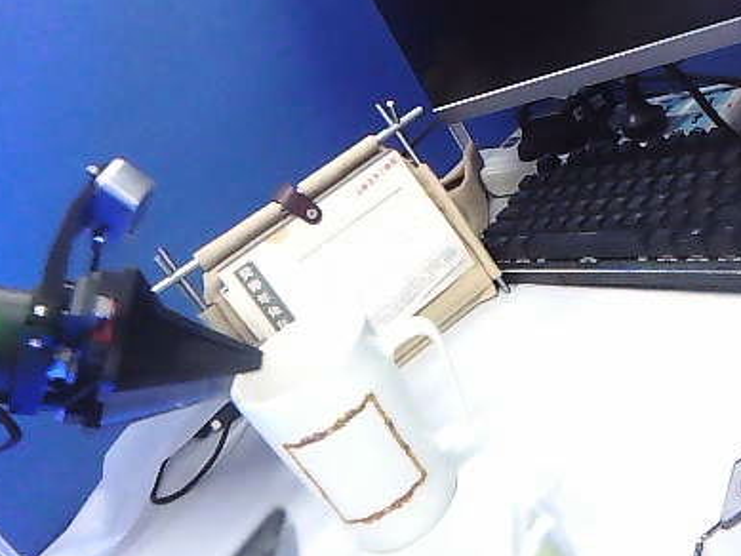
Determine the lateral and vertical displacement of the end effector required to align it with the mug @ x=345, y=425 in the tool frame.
7.0 cm to the left and 26.6 cm down.

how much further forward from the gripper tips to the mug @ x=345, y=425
Roughly 25.7 cm.

